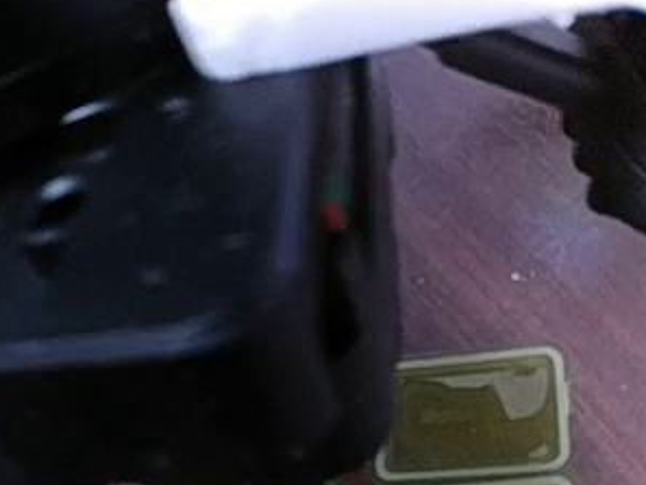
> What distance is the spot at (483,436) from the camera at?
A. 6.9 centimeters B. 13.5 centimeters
B. 13.5 centimeters
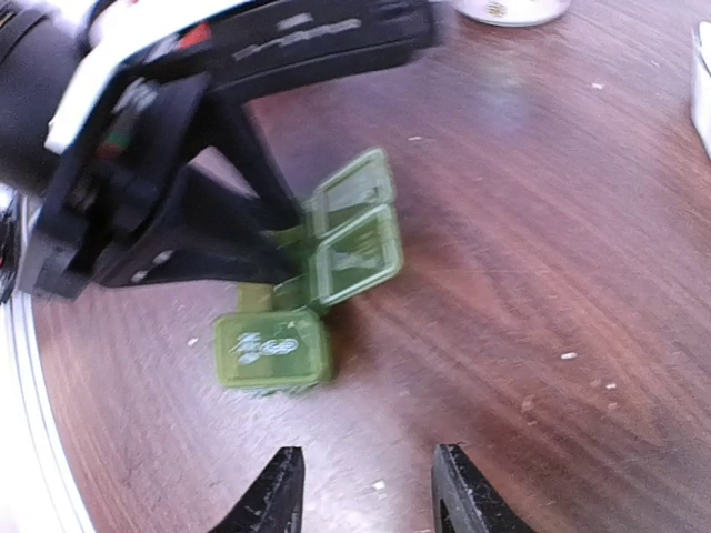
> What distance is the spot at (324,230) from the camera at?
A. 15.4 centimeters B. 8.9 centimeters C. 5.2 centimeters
A. 15.4 centimeters
